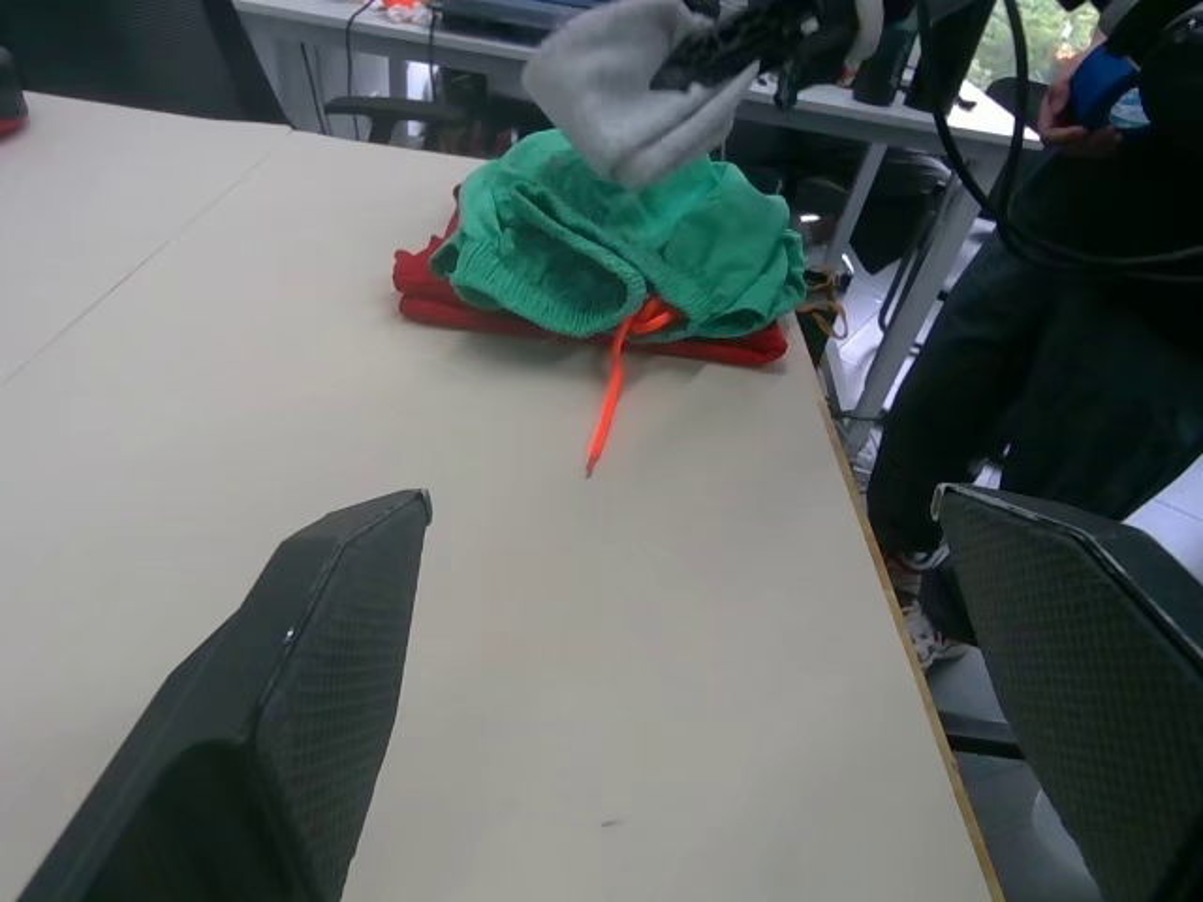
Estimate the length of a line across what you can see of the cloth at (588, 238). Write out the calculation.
True span ≈ 18.8 cm
Edges: (464, 215), (802, 279)
Apparent span = √((802 − 464)² + (279 − 215)²) = 344 px
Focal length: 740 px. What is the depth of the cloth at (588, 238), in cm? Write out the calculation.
Distance from the camera = focal length × true span ÷ apparent span = 740 × 18.8 ÷ 344 = 40.4 cm
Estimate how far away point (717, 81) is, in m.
0.384
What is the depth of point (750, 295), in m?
0.391
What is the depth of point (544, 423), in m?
0.332
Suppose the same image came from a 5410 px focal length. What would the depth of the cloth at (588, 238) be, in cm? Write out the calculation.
Distance from the camera = focal length × true span ÷ apparent span = 5410 × 18.8 ÷ 344 = 295.7 cm
